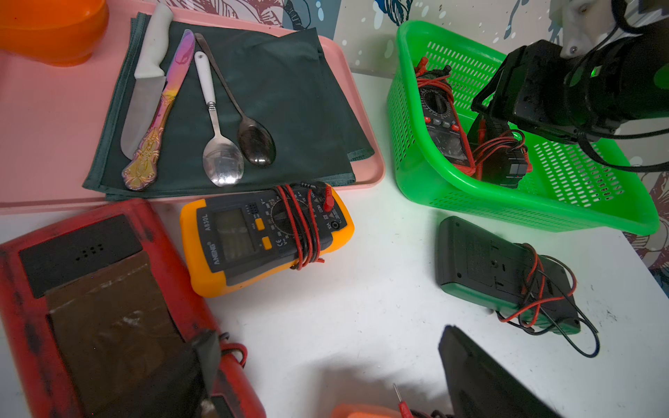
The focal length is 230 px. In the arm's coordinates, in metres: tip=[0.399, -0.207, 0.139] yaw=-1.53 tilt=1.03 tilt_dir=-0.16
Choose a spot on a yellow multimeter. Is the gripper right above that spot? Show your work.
Yellow multimeter: pixel (238, 238)
Spot straight below the gripper: (283, 343)
Error right in the image ≈ -0.048 m
Error up in the image ≈ 0.065 m
Image right, in the arm's axes = (cos(yaw), sin(yaw)) = (cos(-1.53), sin(-1.53)) = (0.041, -0.999)
Image up, in the arm's axes = (-sin(yaw), cos(yaw)) = (0.999, 0.041)
Move = error right * image right + error up * image up = -0.048 * (0.041, -0.999) + 0.065 * (0.999, 0.041) = (0.063, 0.051) m
New position = tip + move = (0.399, -0.207) + (0.063, 0.051) = (0.462, -0.156) m
Distance to move = sqrt(0.063^2 + 0.051^2) = 0.081 m
Lined up (within 0.02 m)? 0.081 >= 0.02, so no
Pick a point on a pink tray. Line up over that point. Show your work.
Pink tray: pixel (54, 102)
Spot straight below the gripper: (283, 343)
Error right in the image ≈ -0.236 m
Error up in the image ≈ 0.185 m
Image right, in the arm's axes = (cos(yaw), sin(yaw)) = (cos(-1.53), sin(-1.53)) = (0.041, -0.999)
Image up, in the arm's axes = (-sin(yaw), cos(yaw)) = (0.999, 0.041)
Move = error right * image right + error up * image up = -0.236 * (0.041, -0.999) + 0.185 * (0.999, 0.041) = (0.175, 0.243) m
New position = tip + move = (0.399, -0.207) + (0.175, 0.243) = (0.574, 0.036) m
Distance to move = sqrt(0.175^2 + 0.243^2) = 0.299 m
Lined up to begin with (within 0.02 m)? 0.299 >= 0.02, so no
